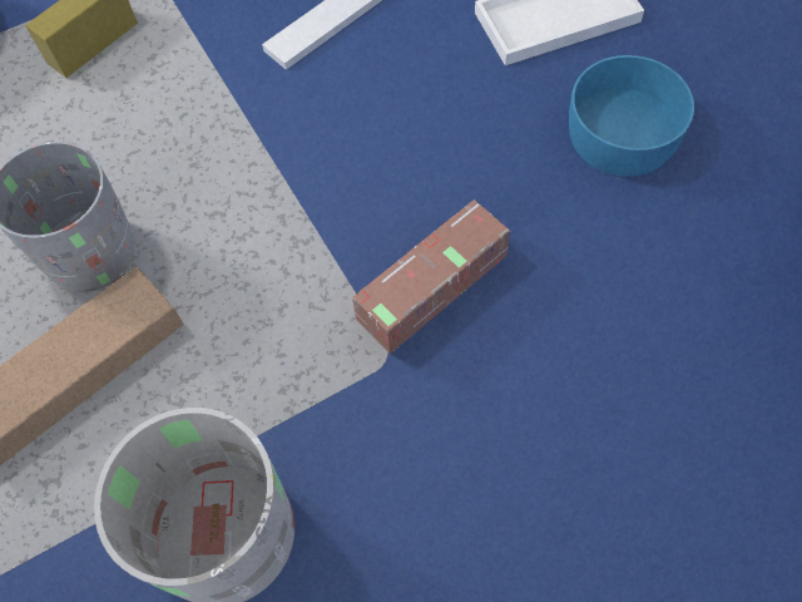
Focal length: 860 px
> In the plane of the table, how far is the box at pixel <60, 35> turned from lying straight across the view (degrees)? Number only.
49
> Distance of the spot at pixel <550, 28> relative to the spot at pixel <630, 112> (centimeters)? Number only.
10.0
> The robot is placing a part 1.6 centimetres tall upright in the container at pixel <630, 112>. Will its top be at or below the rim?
yes
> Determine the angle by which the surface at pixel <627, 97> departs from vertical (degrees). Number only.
90
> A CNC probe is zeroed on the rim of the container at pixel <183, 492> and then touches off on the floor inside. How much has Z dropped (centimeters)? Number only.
8.8
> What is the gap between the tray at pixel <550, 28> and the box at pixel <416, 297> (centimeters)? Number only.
14.7
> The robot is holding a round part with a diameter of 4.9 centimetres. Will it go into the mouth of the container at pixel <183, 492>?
yes
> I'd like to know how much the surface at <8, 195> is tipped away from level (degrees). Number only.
89
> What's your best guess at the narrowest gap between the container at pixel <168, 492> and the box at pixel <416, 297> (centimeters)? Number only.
10.5
